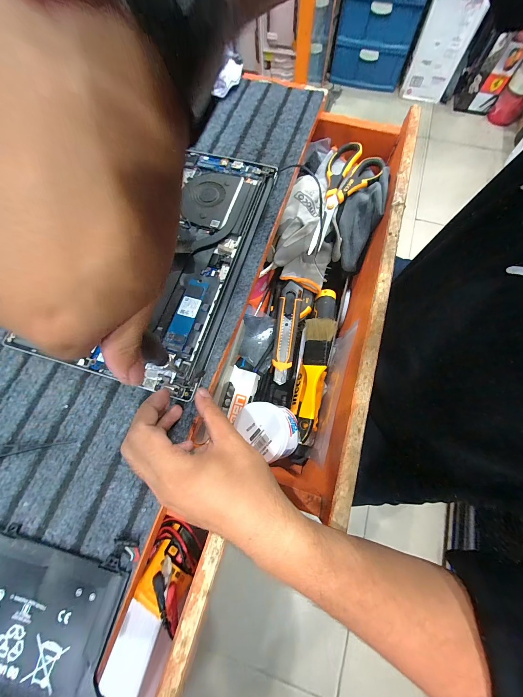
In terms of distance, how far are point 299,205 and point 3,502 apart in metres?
0.50

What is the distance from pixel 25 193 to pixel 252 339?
1.240 feet

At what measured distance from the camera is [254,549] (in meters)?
0.18

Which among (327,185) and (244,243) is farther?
(327,185)

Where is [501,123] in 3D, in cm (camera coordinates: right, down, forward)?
(142.8, -133.9, 154.3)

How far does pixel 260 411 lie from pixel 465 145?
215.5 centimetres

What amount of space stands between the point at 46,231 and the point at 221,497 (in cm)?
17.9

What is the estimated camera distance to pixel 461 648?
188 mm

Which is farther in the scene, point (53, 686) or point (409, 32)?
point (409, 32)

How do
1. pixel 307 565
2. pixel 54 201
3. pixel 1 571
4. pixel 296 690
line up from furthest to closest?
pixel 296 690 → pixel 1 571 → pixel 307 565 → pixel 54 201

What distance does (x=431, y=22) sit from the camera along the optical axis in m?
1.38

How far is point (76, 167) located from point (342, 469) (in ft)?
0.90

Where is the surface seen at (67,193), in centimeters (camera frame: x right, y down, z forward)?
(-5.4, -4.3, 7.2)

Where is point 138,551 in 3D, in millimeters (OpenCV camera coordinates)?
(-104, 172, 219)

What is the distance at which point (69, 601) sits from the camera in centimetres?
20.7

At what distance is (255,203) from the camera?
1.097ft

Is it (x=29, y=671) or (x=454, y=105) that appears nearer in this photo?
(x=29, y=671)

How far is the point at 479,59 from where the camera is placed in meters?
1.43

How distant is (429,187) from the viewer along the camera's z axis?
1491mm

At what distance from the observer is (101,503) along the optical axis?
23.6 cm

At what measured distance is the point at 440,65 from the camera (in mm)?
1509

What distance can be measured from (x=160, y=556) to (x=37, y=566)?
13.9 centimetres

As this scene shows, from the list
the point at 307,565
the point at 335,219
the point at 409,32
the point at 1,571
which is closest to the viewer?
the point at 307,565
